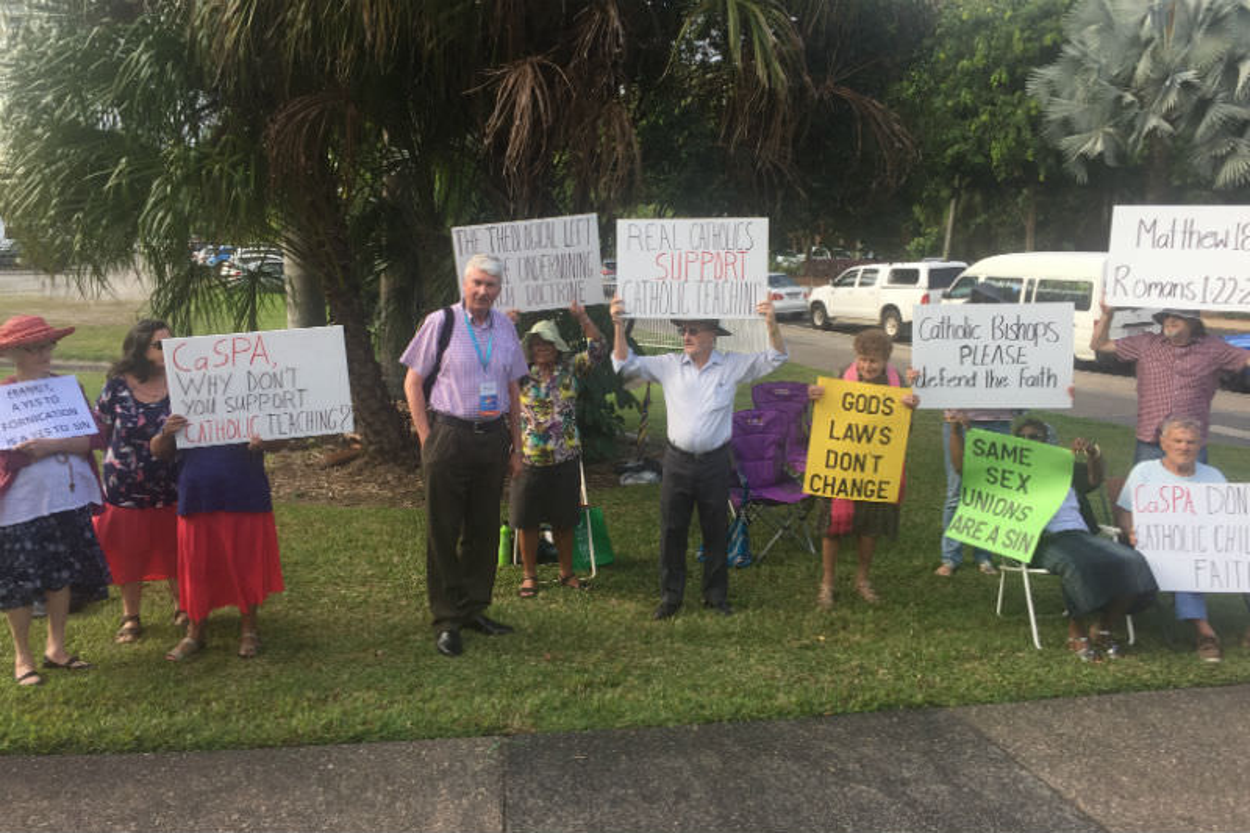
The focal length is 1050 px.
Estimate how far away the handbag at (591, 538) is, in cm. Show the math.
Edges: (590, 505), (598, 567)
Actual size ≈ 39.1 cm
Size in the image = sqrt((598 - 590)^2 + (567 - 505)^2) = 63 px
Distance = focal length * actual size / size in the image = 1050 * 39.1 / 63 = 651.7 cm
